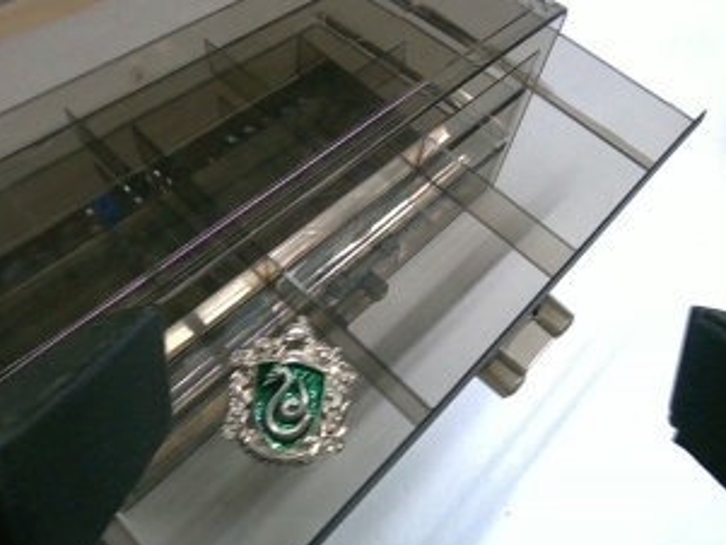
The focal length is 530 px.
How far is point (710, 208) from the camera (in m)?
0.301
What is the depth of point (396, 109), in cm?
16.3
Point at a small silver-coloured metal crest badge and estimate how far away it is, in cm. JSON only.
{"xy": [293, 377], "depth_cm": 14.2}
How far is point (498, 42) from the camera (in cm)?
18.5
